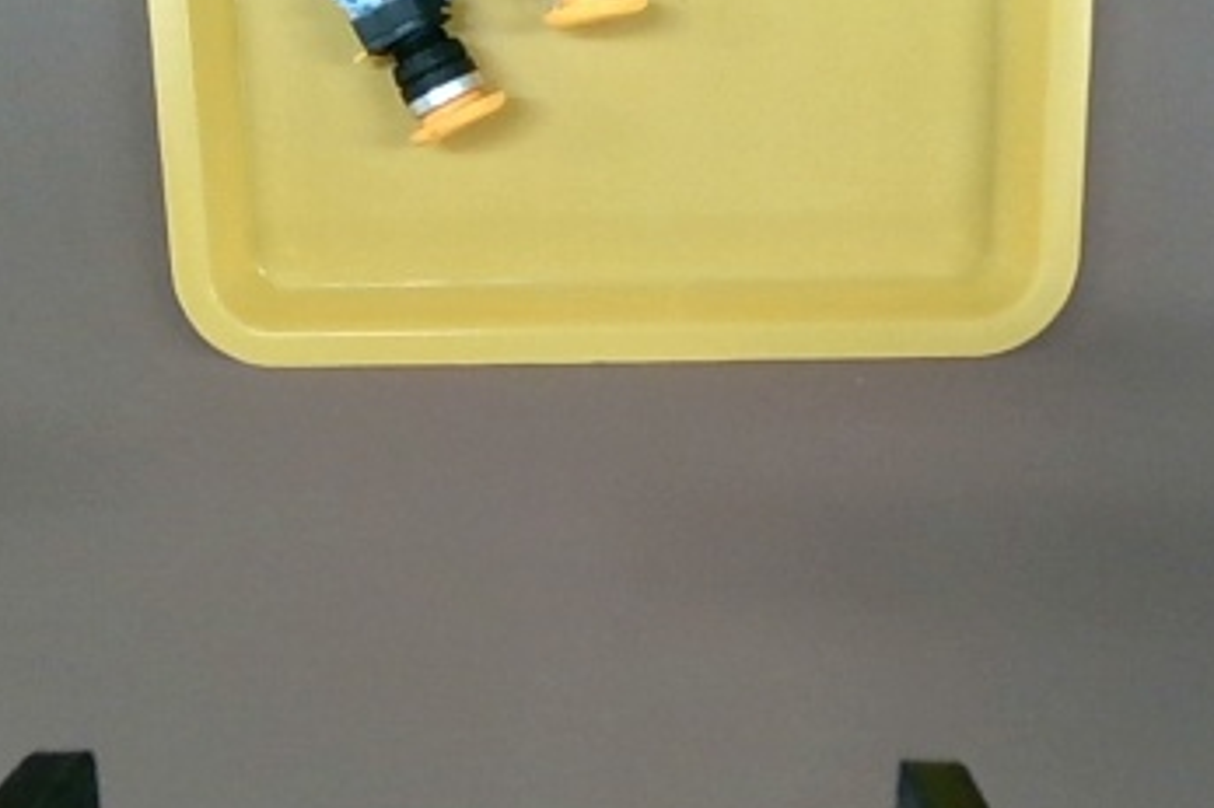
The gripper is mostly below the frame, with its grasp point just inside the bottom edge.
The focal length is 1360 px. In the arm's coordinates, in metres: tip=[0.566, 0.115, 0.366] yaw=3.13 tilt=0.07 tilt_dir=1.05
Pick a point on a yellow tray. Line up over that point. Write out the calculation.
Yellow tray: pixel (627, 316)
Spot straight below the gripper: (596, 282)
Gap right in the image ≈ 0.012 m
Gap up in the image ≈ -0.011 m
Image right, in the arm's axes = (cos(yaw), sin(yaw)) = (cos(3.13), sin(3.13)) = (-1.000, 0.012)
Image up, in the arm's axes = (-sin(yaw), cos(yaw)) = (-0.012, -1.000)
Move = gap right * image right + gap up * image up = 0.012 * (-1.000, 0.012) + (-0.011) * (-0.012, -1.000) = (-0.012, 0.011) m
Goal = tip + move = (0.566, 0.115) + (-0.012, 0.011) = (0.554, 0.126) m
Distance to move = sqrt((-0.012)^2 + 0.011^2) = 0.016 m
Lined up already (within 0.02 m)? 0.016 < 0.02, so yes
